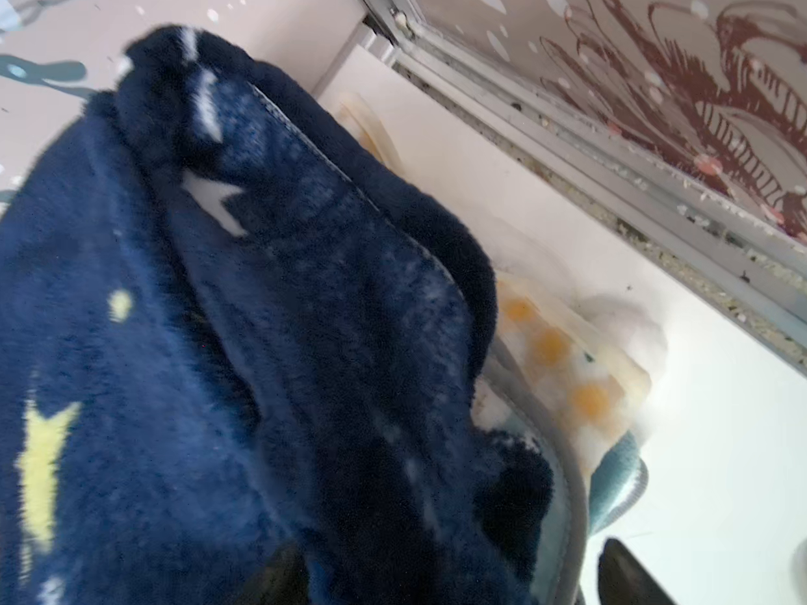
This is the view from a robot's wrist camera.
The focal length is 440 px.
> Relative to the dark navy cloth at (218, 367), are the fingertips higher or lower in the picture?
lower
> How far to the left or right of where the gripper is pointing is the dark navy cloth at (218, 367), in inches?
left: 2.8 inches
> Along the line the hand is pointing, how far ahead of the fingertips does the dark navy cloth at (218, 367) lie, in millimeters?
about 53 millimeters
